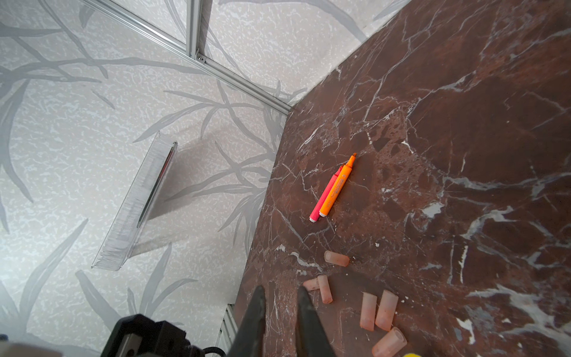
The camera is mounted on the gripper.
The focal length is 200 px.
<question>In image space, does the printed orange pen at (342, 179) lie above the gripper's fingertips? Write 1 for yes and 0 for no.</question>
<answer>1.</answer>
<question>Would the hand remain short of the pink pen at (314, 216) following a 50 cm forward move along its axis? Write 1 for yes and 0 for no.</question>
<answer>0</answer>
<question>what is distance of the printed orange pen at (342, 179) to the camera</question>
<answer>It's roughly 36 cm from the lens.</answer>
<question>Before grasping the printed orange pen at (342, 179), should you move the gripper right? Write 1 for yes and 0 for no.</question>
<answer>1</answer>
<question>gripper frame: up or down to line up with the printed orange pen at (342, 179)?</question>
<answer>You'd move down.</answer>
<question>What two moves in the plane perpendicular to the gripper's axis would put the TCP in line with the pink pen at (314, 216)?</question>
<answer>You'd move 8 cm to the right and 15 cm down.</answer>
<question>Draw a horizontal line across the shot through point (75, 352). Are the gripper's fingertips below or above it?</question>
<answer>In the shot, the gripper's fingertips are above point (75, 352).</answer>
